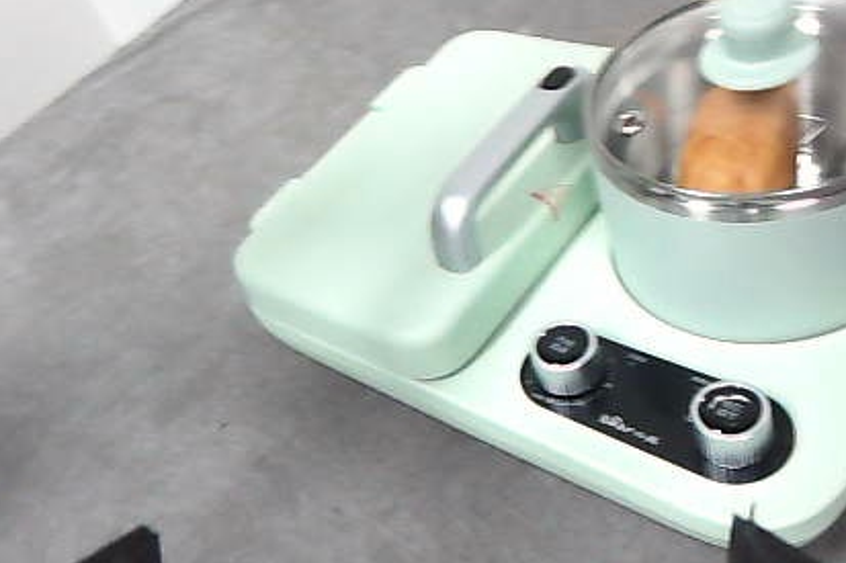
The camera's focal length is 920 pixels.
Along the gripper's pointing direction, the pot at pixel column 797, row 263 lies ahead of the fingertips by 27 cm.
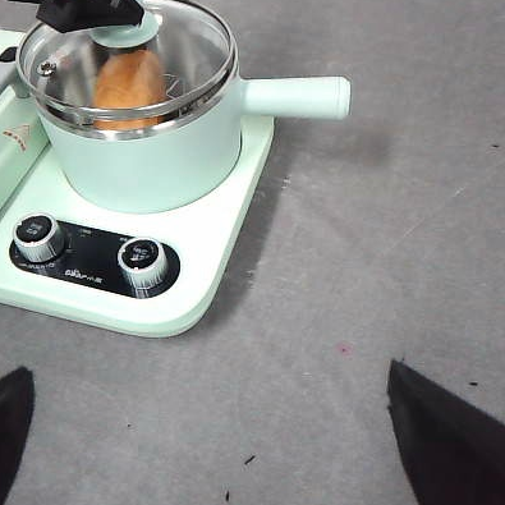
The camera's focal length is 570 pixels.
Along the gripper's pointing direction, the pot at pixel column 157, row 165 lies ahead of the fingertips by 30 cm.
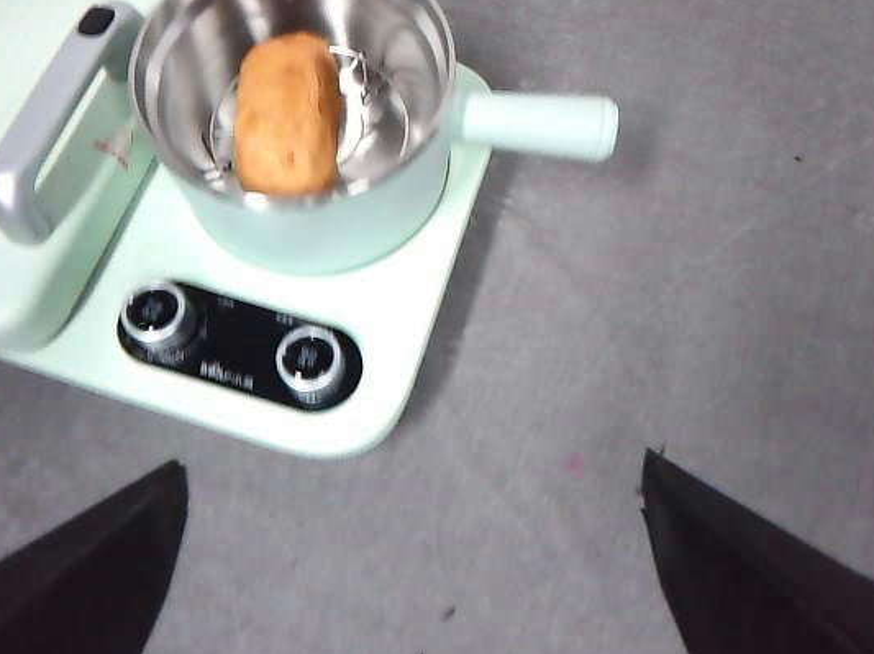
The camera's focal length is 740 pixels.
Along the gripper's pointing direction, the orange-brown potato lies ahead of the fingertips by 25 cm.
